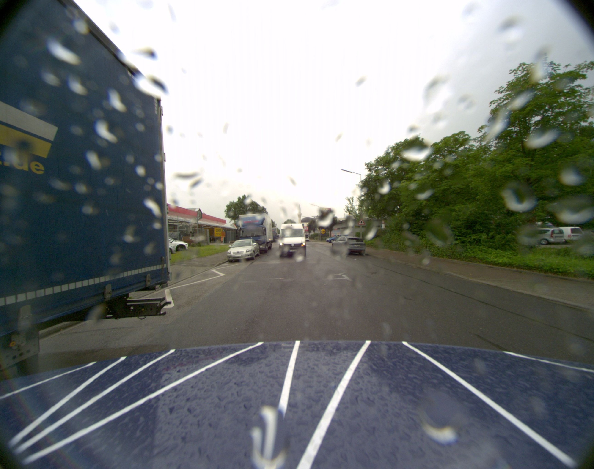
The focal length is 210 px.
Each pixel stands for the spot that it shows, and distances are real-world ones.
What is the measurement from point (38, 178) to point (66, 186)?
0.68 feet

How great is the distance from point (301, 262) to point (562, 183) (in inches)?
471

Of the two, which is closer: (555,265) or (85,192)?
(85,192)

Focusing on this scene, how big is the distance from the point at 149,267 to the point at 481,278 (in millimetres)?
10158

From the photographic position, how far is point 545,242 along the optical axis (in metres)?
21.9

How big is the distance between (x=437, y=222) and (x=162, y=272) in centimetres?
1433

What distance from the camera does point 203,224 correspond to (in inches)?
2274

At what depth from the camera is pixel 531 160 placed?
9.52 metres

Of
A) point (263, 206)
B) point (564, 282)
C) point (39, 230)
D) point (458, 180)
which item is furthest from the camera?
point (263, 206)

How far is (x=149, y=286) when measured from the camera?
268cm

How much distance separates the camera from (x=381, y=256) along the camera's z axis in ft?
50.1

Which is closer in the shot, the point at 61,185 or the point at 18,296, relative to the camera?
the point at 18,296

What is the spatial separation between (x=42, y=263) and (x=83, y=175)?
0.85 m

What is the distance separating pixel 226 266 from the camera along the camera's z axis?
1289 cm

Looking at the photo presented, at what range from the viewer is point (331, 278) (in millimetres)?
7838

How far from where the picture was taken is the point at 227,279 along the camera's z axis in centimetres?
840

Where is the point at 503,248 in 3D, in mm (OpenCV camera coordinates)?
(9731, 548, 9880)

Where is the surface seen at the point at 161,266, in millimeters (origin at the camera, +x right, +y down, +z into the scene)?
(-1949, 429, 2973)

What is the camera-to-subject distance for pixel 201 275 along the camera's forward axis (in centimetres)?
993

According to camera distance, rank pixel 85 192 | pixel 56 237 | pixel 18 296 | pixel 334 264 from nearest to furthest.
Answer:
pixel 18 296, pixel 56 237, pixel 85 192, pixel 334 264

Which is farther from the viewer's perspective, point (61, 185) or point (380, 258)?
point (380, 258)

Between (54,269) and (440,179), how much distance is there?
54.0ft

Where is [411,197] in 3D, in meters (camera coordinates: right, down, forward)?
(7.85, -2.75, 14.52)
